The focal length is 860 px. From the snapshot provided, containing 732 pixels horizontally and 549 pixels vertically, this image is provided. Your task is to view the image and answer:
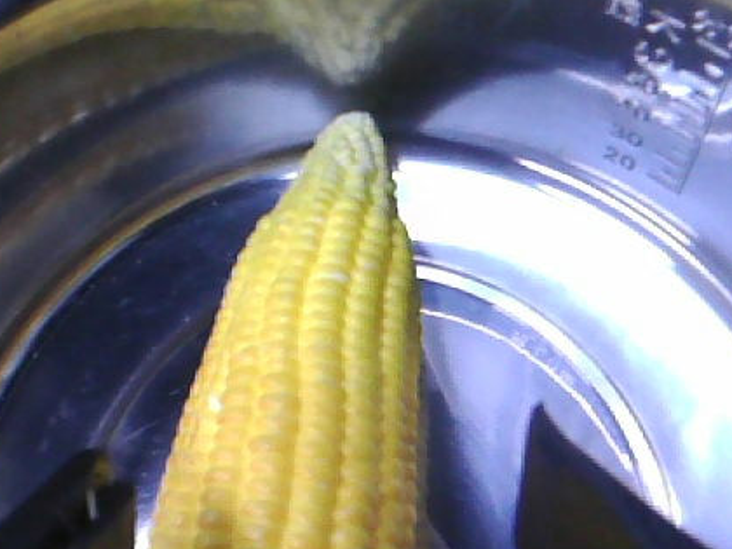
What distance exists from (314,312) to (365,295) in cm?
1.1

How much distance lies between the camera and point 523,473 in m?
0.113

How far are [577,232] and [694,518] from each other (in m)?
0.062

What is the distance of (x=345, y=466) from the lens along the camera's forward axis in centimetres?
14.6

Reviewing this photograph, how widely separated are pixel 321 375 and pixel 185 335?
0.206 feet

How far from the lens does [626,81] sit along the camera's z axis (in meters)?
0.167

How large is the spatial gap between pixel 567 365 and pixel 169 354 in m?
0.092

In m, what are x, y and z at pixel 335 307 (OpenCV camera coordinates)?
(-0.006, 0.006, 0.159)

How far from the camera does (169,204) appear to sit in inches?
7.96

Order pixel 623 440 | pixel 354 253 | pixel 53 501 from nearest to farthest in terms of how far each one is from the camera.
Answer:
pixel 53 501
pixel 354 253
pixel 623 440

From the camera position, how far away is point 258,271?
0.169 metres

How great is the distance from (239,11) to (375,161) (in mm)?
43

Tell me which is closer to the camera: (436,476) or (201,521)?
(201,521)

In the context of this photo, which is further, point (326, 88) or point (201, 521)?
point (326, 88)

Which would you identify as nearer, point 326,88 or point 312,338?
point 312,338

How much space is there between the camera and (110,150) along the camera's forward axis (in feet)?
0.618

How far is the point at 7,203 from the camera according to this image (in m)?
0.180

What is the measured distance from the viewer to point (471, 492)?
0.622 ft

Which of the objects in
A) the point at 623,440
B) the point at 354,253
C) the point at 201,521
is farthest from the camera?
the point at 623,440

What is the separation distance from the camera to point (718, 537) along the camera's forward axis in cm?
17.2

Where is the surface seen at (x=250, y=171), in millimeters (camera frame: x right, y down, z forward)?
(-28, -25, 204)

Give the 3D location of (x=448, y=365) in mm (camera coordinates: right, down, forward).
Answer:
(19, 21, 203)

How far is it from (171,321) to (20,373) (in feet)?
0.120
